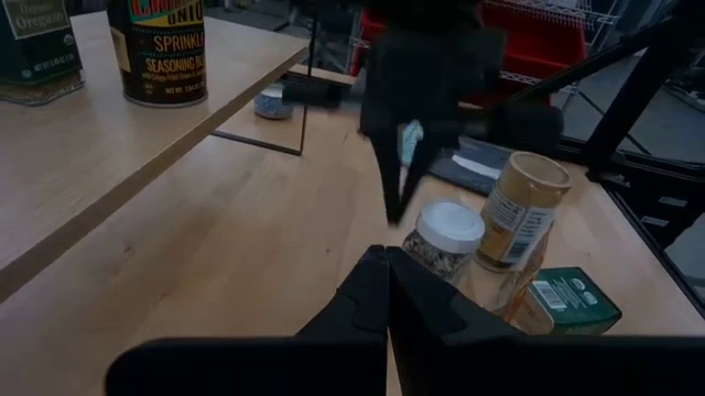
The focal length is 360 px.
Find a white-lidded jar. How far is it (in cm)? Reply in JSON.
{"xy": [442, 243], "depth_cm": 23.2}
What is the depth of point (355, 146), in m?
0.522
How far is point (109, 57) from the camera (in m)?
0.257
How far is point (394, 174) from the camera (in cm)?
25.6
